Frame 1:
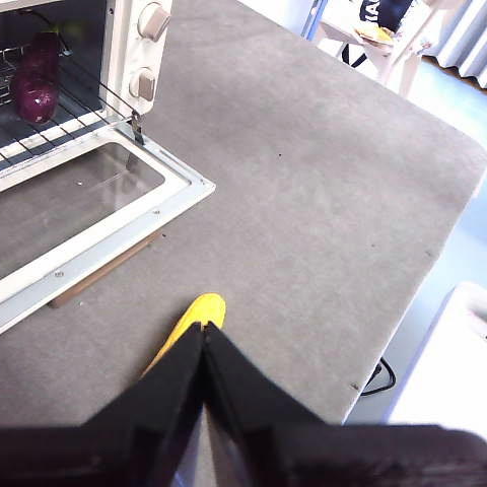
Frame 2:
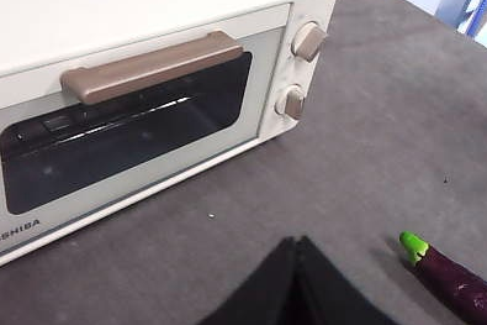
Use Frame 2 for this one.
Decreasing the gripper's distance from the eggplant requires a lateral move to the right.
